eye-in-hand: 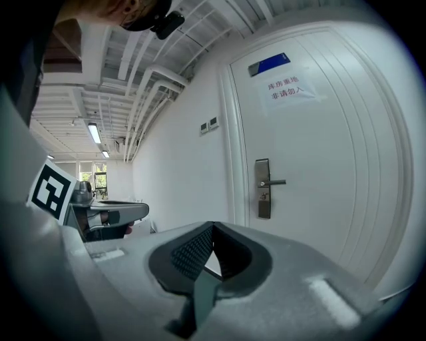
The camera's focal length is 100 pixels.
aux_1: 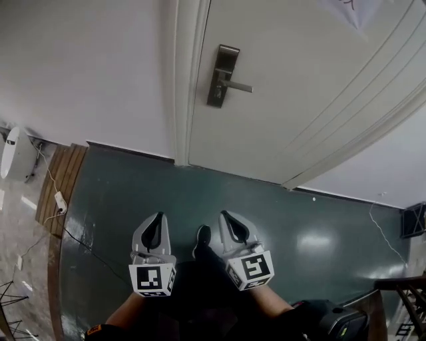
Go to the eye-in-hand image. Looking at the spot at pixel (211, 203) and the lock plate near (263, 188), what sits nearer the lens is the lock plate near (263, 188).
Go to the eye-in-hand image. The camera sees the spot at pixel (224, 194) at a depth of 66.7 cm.
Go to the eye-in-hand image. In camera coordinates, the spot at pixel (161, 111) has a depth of 154.4 cm.
